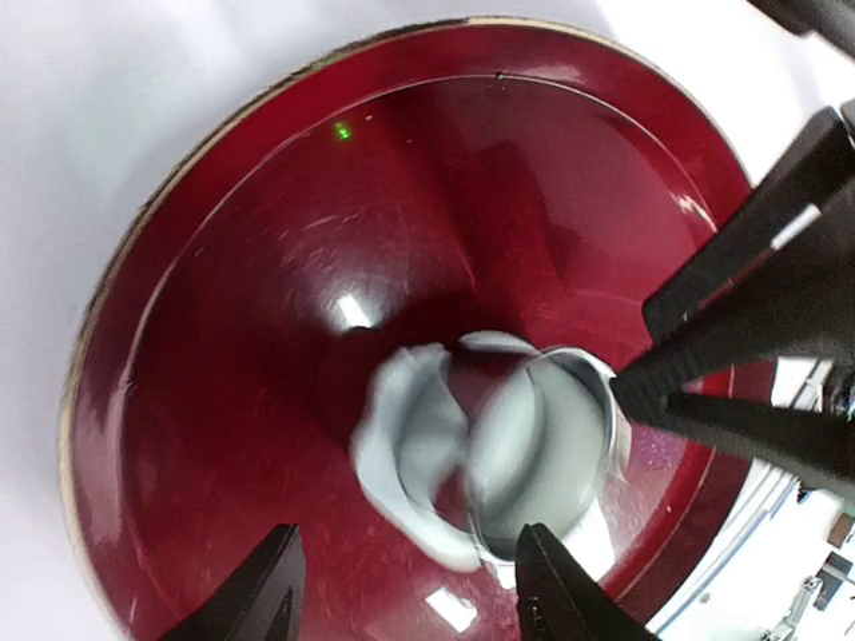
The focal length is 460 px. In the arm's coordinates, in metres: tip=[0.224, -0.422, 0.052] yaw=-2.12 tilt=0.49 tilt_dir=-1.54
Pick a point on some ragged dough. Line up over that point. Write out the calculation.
Ragged dough: pixel (408, 454)
Going straight down, the gripper lands at: (362, 462)
Offset right in the picture ≈ 0.013 m
Offset up in the picture ≈ 0.002 m
Picture right, in the arm's axes = (cos(yaw), sin(yaw)) = (cos(-2.12), sin(-2.12)) = (-0.522, -0.853)
Picture up, in the arm's axes = (-sin(yaw), cos(yaw)) = (0.853, -0.522)
Move = offset right · picture right + offset up · picture up = 0.013 · (-0.522, -0.853) + 0.002 · (0.853, -0.522) = (-0.005, -0.012) m
New position = tip + move = (0.224, -0.422) + (-0.005, -0.012) = (0.219, -0.434) m
Distance to move = √((-0.005)² + (-0.012)²) = 0.013 m
Already lined up (within 0.02 m)? 0.013 < 0.02, so yes
